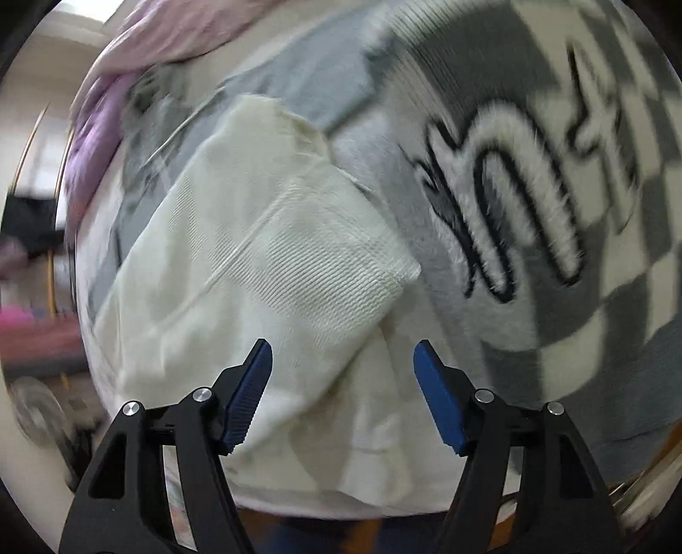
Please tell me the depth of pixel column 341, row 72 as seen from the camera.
around 16.3 centimetres
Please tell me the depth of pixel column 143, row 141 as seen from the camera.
around 30.3 centimetres
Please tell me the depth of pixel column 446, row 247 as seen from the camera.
around 14.3 centimetres
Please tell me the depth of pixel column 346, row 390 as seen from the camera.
around 17.4 centimetres
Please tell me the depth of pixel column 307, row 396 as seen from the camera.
around 18.3 centimetres
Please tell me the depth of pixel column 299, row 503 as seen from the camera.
around 21.0 centimetres
